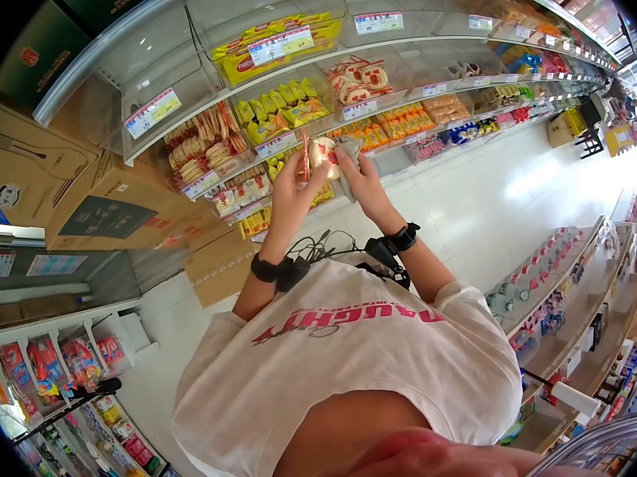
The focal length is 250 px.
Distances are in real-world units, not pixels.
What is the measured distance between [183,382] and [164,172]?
585 millimetres

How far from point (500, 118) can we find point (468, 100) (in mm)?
590

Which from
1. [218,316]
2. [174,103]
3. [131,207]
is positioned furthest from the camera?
[131,207]

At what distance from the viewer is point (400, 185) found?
165.3 cm

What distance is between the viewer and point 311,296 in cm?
40.7

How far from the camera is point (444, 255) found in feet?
5.849

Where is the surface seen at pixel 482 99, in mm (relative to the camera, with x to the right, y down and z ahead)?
(922, -806, 997)

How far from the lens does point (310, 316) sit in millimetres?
331

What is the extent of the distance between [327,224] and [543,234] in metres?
1.989

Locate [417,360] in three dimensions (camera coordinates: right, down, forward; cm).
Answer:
(10.4, 12.9, 22.0)

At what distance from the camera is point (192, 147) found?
0.601 meters

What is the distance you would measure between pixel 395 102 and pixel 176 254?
1730 mm

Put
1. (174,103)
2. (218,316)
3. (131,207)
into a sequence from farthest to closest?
(131,207)
(218,316)
(174,103)

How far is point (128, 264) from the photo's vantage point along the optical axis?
5.415ft

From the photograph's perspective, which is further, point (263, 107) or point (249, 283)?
point (263, 107)

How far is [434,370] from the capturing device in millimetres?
205

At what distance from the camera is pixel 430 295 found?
434 mm

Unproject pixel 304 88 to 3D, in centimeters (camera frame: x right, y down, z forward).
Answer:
(-4.5, -44.7, 62.7)

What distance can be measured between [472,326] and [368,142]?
0.799 metres

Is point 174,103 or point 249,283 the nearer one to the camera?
point 174,103

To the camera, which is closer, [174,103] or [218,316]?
[174,103]

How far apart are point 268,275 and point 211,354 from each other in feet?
0.556

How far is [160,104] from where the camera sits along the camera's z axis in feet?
0.957
